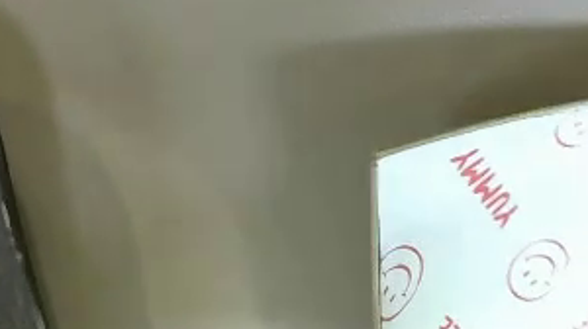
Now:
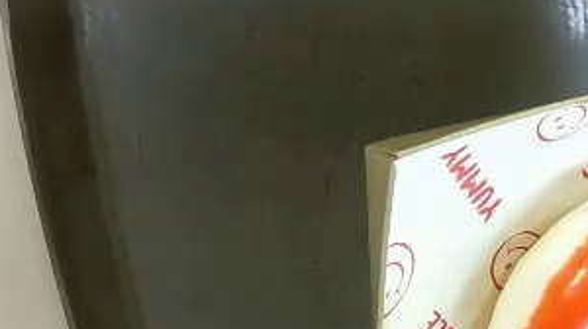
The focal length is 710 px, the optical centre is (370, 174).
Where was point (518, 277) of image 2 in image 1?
moved
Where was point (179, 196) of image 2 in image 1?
out of view
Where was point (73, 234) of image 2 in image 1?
out of view
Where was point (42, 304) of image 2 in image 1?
out of view
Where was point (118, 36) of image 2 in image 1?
out of view
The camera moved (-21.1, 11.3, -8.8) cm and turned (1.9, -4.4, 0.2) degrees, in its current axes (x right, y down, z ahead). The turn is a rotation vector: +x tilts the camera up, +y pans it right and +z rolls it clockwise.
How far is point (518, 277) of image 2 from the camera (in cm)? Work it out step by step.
Match in image 1: it moved, so can't triangulate
Estimated depth ≈ 16.5 cm
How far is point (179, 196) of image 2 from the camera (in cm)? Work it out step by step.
Match in image 1: out of view, so can't triangulate
Estimated depth ≈ 29.1 cm
